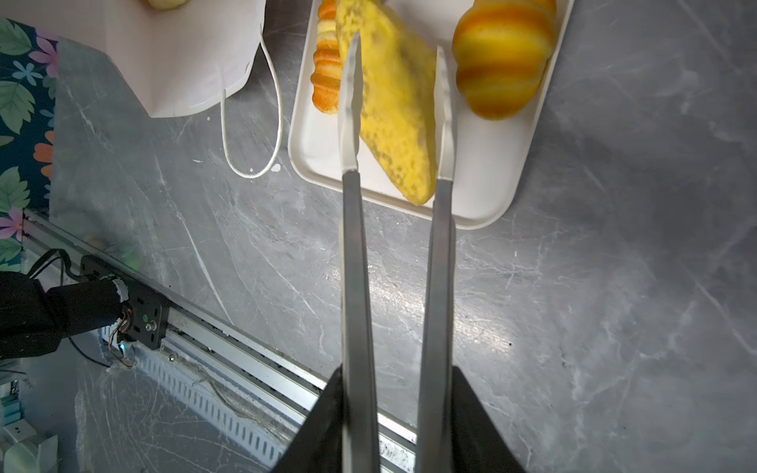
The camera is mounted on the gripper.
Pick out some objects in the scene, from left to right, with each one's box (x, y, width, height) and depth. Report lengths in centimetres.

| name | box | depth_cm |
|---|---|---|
| white tray | [288, 0, 286, 229] | 21.8 |
| golden brown bread roll | [310, 0, 32, 114] | 23.4 |

